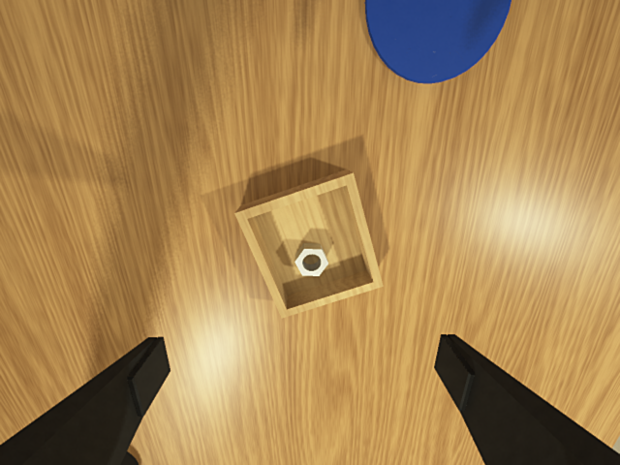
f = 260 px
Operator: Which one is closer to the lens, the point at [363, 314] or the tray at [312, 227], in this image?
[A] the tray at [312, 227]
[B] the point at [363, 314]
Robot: [A] the tray at [312, 227]
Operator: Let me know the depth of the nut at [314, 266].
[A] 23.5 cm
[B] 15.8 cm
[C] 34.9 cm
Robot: [A] 23.5 cm
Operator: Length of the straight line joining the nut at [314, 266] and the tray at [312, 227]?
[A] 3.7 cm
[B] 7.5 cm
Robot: [A] 3.7 cm
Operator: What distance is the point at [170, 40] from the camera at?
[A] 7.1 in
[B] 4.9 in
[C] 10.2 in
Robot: [A] 7.1 in
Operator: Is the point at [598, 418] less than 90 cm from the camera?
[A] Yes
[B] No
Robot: [A] Yes
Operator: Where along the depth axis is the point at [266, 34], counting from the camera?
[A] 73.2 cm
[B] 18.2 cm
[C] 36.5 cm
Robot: [B] 18.2 cm
